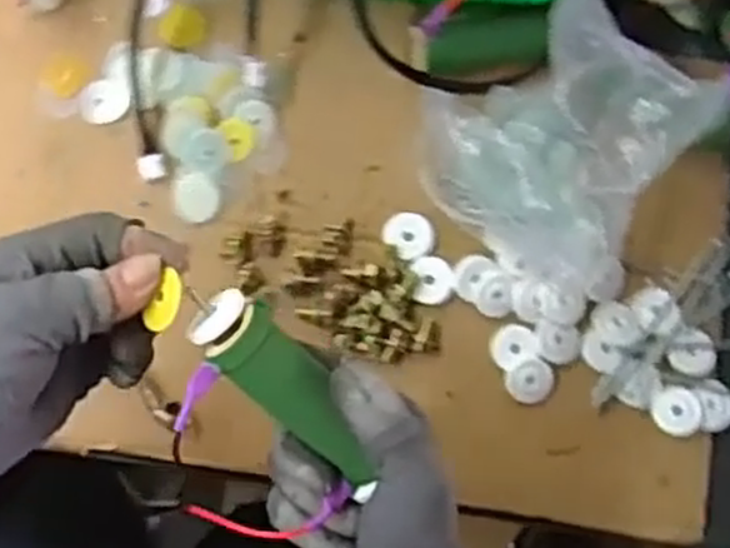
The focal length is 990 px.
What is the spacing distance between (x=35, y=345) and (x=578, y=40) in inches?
13.50

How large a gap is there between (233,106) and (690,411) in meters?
0.322

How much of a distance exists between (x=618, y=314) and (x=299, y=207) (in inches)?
7.77

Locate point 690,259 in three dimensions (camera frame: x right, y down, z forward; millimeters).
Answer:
(192, -8, 598)

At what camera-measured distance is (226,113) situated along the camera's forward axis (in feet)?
1.900

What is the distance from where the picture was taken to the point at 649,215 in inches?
23.77

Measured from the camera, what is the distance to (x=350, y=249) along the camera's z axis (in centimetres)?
57.8

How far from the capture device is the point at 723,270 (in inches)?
23.75

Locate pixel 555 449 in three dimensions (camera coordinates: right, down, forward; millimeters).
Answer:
(111, 103, 587)

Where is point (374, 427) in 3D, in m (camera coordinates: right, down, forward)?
(0.003, 0.061, 0.392)

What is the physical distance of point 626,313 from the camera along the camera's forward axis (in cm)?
59.1

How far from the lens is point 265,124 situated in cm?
57.3

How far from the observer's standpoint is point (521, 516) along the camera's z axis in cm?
59.3

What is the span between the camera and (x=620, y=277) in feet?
1.934

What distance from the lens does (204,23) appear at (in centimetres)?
58.2
